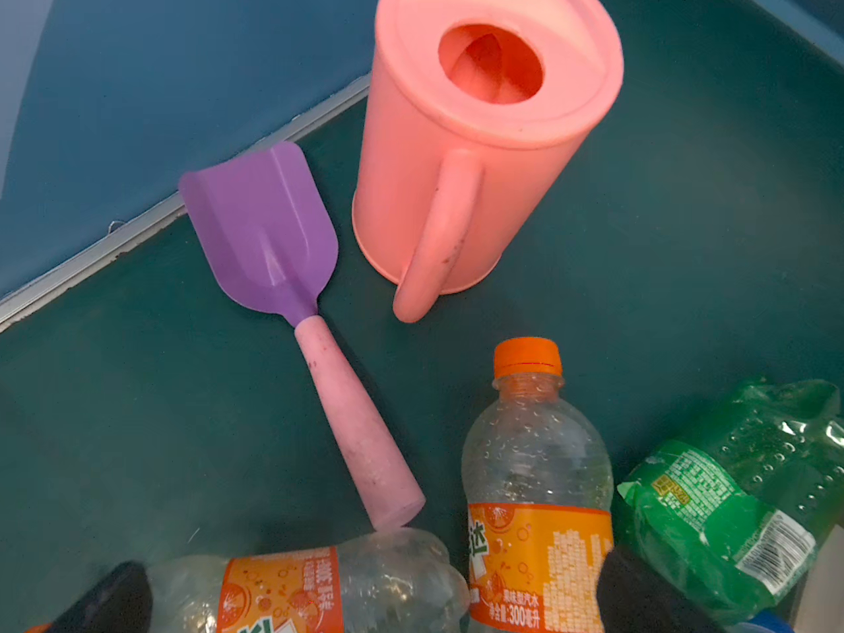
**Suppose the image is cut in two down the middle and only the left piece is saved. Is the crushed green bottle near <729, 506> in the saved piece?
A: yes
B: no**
B

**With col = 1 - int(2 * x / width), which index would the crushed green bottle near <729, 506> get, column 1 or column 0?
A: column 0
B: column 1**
A

